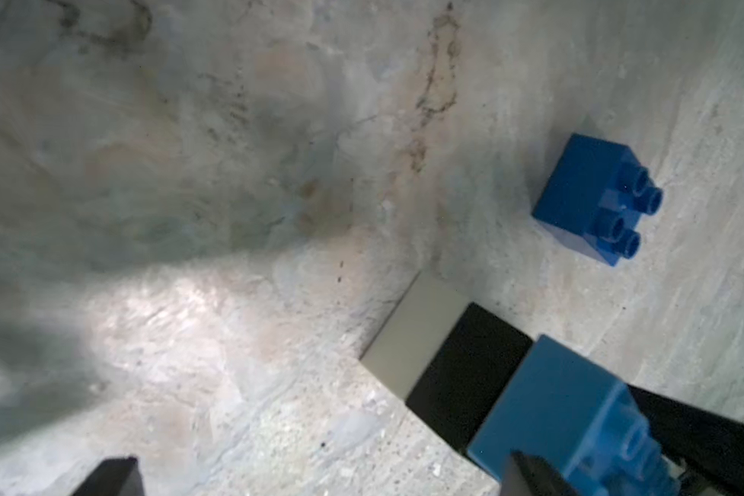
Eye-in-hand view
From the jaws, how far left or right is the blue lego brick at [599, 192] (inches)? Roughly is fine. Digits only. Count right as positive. +4
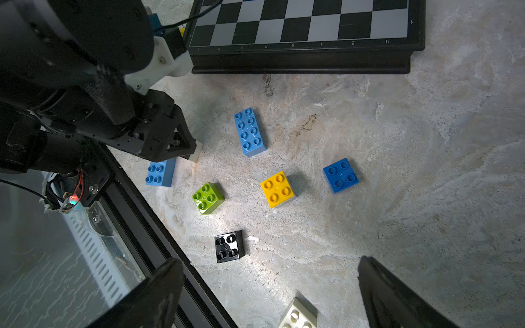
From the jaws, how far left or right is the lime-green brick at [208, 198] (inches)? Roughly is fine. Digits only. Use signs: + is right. -3
